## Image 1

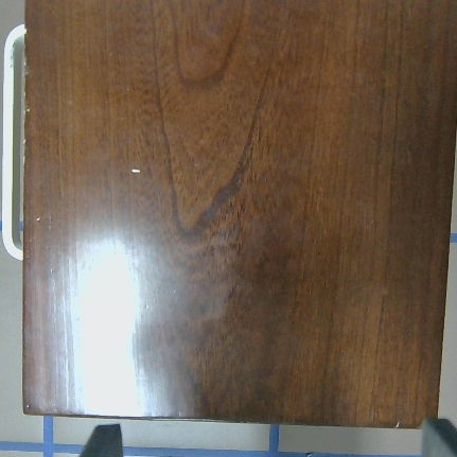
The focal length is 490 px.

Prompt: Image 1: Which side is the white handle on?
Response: left

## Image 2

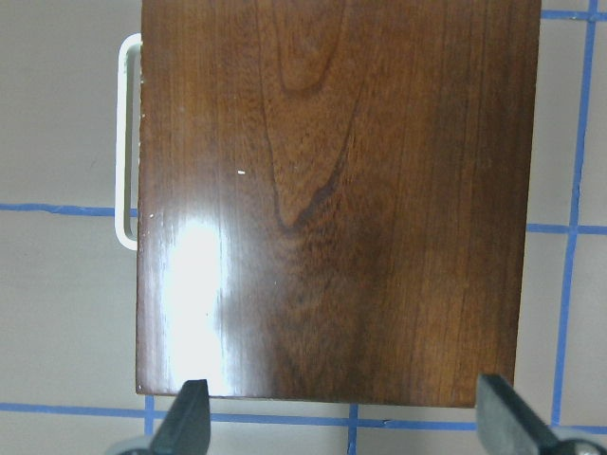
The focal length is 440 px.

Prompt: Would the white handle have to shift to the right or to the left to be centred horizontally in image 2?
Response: right

